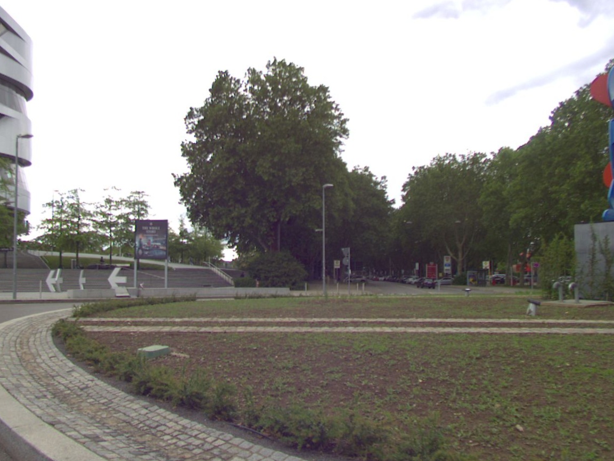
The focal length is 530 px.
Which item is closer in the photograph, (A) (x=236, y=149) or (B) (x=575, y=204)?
(A) (x=236, y=149)

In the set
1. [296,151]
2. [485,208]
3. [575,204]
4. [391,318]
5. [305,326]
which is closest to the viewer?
[305,326]

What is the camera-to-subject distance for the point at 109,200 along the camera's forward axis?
7290cm

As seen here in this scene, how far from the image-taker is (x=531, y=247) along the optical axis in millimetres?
73616

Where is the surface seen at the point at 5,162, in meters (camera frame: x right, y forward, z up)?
(-34.43, 56.95, 7.65)

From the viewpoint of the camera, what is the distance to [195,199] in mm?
54246

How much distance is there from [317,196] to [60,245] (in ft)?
104

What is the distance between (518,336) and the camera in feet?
28.6

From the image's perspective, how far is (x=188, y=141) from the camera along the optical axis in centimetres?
5473

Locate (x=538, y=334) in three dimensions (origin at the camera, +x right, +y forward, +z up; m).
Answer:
(3.63, 8.97, -1.61)

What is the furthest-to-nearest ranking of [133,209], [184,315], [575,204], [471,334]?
[133,209], [575,204], [184,315], [471,334]

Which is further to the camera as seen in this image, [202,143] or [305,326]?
[202,143]

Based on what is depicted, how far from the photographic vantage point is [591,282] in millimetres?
16738

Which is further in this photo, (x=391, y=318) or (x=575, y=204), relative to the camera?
(x=575, y=204)

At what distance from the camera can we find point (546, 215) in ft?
198

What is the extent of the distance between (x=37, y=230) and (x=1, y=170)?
1197cm

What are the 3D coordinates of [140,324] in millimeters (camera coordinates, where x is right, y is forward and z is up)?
(-3457, 10649, -1887)

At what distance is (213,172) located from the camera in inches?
1954

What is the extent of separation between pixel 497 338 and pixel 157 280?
5485cm

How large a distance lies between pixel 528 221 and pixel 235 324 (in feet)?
181

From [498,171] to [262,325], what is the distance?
74290 millimetres

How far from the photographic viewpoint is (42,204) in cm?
6638

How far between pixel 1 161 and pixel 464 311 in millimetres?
58013
